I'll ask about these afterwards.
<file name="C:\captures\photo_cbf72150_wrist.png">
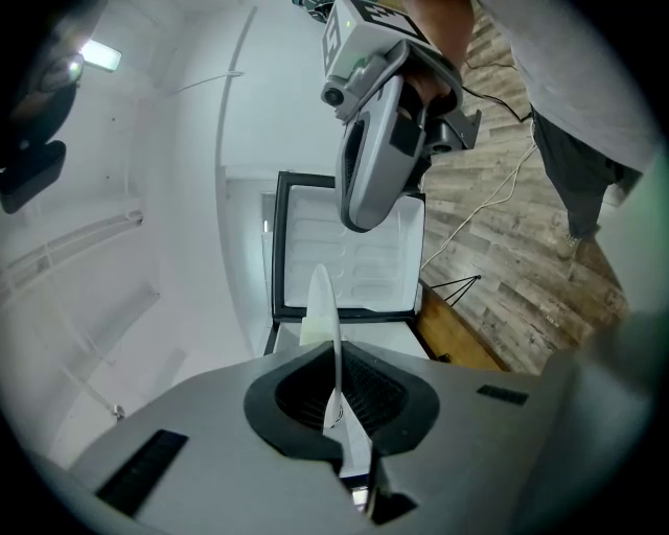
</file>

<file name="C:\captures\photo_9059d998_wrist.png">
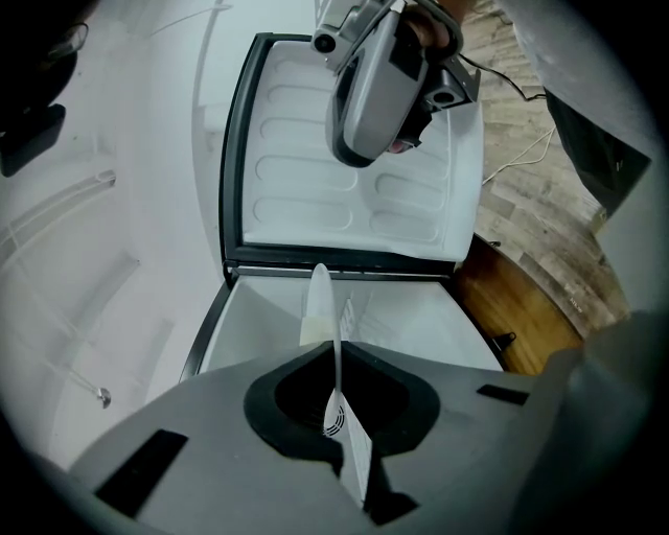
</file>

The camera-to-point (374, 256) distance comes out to 0.30 m.
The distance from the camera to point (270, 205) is 0.23 m.
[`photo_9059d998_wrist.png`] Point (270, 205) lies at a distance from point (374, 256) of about 0.21 m.
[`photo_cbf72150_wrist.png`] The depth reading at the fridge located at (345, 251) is 0.54 m.
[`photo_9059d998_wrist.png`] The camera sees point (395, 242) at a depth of 0.30 m.
